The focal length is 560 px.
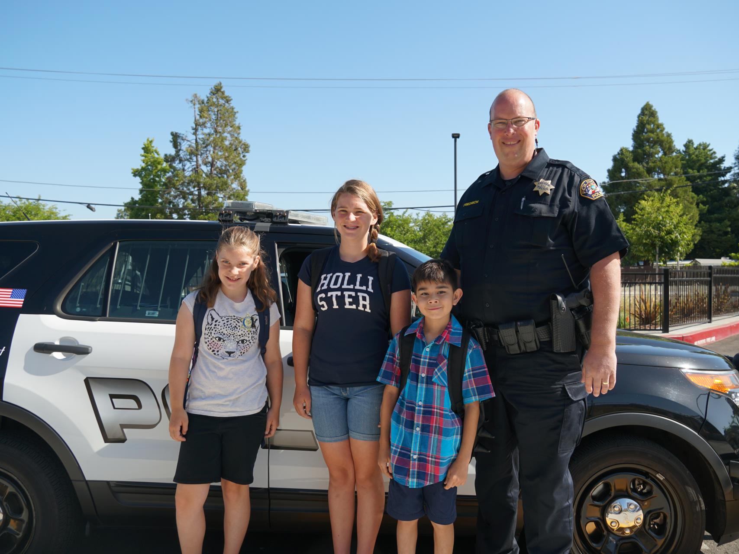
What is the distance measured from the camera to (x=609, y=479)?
2693mm

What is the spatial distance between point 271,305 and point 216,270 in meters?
0.31

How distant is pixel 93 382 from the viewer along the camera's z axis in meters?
2.82

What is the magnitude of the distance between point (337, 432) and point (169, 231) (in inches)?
57.1

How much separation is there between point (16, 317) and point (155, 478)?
3.57ft

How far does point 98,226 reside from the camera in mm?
3106

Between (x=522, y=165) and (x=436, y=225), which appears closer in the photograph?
(x=522, y=165)

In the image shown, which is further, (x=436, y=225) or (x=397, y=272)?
(x=436, y=225)

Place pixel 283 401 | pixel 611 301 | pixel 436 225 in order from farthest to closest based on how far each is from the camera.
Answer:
pixel 436 225 → pixel 283 401 → pixel 611 301

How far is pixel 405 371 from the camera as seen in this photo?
2.43 m

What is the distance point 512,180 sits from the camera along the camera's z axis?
258 cm

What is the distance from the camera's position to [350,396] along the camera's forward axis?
2.54 meters

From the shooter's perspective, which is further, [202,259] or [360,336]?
[202,259]

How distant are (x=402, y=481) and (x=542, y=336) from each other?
861 mm

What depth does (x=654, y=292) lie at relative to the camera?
11.8 m

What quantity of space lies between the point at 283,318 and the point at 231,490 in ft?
2.86

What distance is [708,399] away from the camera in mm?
2708

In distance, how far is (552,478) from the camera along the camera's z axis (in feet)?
7.85

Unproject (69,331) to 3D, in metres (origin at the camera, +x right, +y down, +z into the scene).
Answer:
(-1.52, 0.28, 2.87)

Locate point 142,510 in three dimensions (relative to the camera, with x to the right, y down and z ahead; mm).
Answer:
(-1146, 1179, 2856)

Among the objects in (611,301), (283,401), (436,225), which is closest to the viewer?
(611,301)

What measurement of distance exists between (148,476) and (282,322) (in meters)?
1.01

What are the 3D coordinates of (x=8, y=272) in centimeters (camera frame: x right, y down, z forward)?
(-191, -2, 301)
